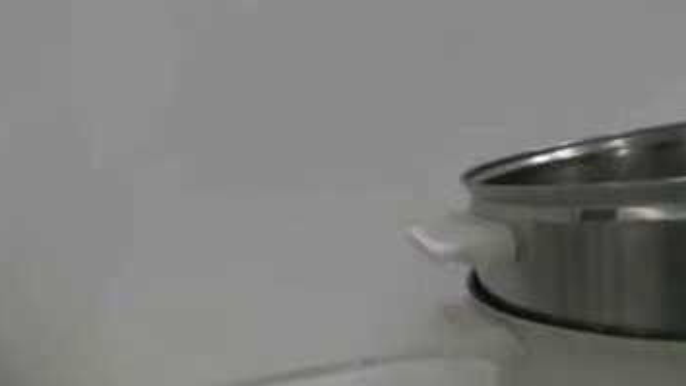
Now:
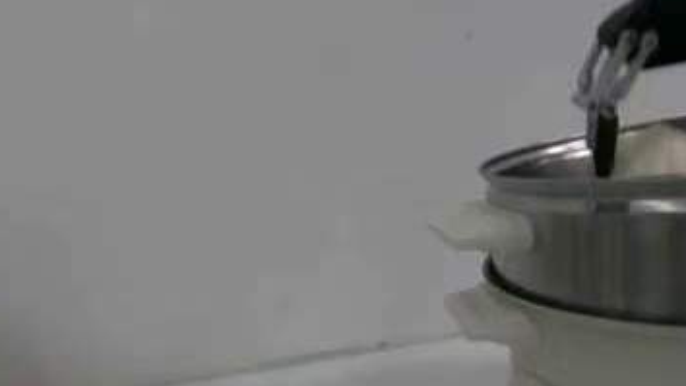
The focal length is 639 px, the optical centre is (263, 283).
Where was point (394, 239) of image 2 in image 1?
[380, 253]
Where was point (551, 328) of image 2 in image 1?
[537, 344]
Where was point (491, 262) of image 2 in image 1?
[475, 276]
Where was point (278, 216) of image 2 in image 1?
[261, 229]
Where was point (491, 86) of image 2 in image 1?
[477, 97]
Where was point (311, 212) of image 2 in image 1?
[294, 225]
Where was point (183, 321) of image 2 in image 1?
[164, 337]
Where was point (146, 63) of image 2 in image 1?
[125, 73]
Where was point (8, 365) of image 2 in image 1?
out of view
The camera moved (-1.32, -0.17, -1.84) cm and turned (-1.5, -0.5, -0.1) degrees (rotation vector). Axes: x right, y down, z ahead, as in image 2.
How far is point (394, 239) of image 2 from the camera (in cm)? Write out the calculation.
In image 1: (380, 253)
Lens distortion: small
With the camera's turn undone = (380, 253) rotated by (1.5, 0.5, 0.1) degrees = (386, 236)
Disparity in x = 386 - 394 = -8 px, too small to triangulate
Estimated depth: about 71.3 cm
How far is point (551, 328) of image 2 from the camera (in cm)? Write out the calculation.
In image 1: (537, 344)
Lens distortion: small
With the camera's turn undone = (537, 344) rotated by (1.5, 0.5, 0.1) degrees = (543, 328)
Disparity in x = 543 - 551 = -8 px, too small to triangulate
Estimated depth: about 36.3 cm
